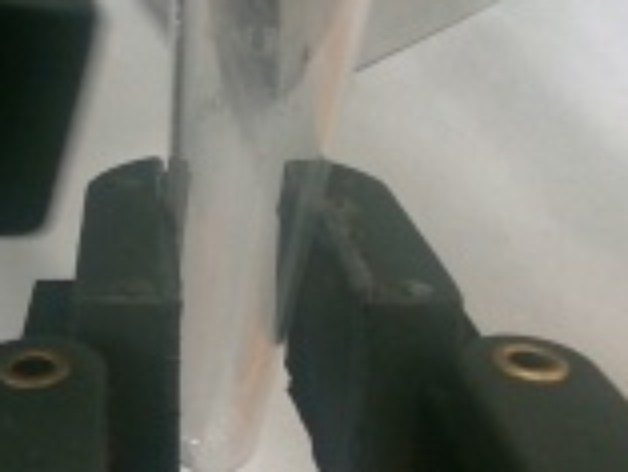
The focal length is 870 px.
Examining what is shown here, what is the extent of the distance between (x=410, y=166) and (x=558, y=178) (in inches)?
1.53

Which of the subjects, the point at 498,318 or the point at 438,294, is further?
the point at 498,318

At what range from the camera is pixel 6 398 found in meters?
0.07

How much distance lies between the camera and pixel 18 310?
22.5 centimetres

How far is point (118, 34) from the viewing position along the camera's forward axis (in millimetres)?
282

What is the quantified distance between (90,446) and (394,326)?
30 mm

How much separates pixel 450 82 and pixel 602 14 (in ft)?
0.18

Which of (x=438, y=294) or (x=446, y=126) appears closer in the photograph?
(x=438, y=294)

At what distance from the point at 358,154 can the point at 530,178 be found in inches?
1.83

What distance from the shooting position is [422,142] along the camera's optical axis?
256 mm

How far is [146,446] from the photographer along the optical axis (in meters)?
0.08

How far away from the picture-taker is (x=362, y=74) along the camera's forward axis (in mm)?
271

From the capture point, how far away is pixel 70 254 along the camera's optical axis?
0.768 ft

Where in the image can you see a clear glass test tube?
[262,142]

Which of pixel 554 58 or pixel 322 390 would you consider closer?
pixel 322 390

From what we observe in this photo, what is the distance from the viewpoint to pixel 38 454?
61 millimetres

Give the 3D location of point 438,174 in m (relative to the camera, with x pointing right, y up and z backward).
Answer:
(0.033, 0.017, -0.249)

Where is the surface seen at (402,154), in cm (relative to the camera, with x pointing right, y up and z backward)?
(2.4, 2.3, -25.4)
